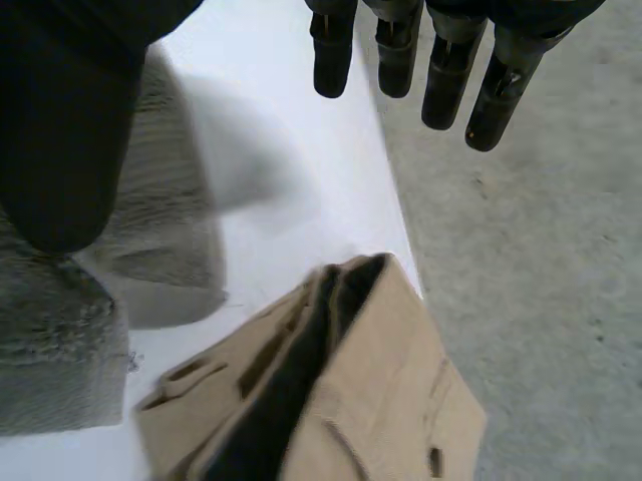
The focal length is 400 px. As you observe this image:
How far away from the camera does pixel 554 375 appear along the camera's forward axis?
537 mm

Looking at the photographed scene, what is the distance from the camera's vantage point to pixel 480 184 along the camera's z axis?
51.5 centimetres

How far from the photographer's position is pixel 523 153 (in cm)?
48.6

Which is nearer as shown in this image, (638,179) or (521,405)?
(638,179)

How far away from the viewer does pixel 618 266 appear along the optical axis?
0.475m

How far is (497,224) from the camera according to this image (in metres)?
0.519

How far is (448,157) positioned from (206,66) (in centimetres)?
38.3

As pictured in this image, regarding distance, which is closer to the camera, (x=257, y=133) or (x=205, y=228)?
(x=205, y=228)

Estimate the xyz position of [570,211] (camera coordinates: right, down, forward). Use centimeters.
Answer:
(31.0, -3.1, 48.1)

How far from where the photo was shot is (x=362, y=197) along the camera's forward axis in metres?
0.417

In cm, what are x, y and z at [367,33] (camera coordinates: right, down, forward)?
(6.7, -27.1, 52.3)

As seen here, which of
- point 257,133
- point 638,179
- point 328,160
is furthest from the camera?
point 638,179

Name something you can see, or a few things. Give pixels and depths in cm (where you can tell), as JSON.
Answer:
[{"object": "concrete floor", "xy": [543, 252], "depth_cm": 50.4}, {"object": "tan garment", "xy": [382, 402]}]

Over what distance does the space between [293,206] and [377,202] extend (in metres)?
0.206

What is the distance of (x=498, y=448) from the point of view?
0.599 metres

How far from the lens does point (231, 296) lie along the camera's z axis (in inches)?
8.04

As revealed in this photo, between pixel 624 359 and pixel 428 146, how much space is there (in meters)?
0.368

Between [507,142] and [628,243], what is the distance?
0.184m
